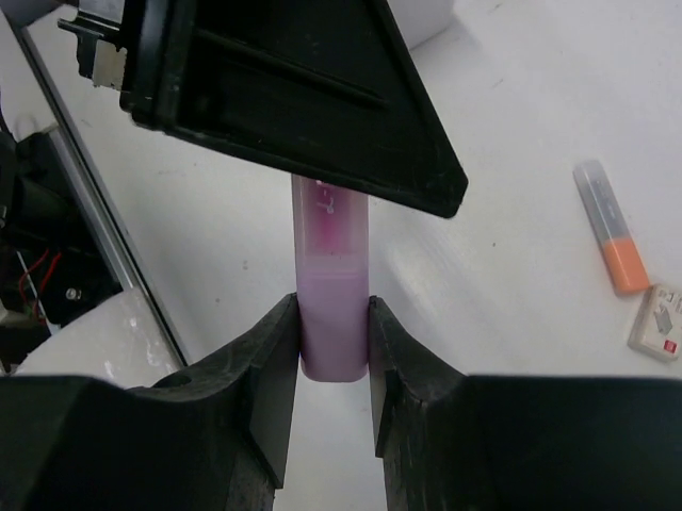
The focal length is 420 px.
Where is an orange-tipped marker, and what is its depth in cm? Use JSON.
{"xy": [629, 276], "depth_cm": 33.1}
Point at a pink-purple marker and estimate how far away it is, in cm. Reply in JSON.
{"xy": [330, 213], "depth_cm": 13.3}
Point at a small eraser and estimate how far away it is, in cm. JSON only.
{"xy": [656, 330], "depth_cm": 32.0}
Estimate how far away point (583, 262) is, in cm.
35.4
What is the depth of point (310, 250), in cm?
13.2
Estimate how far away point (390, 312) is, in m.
0.122
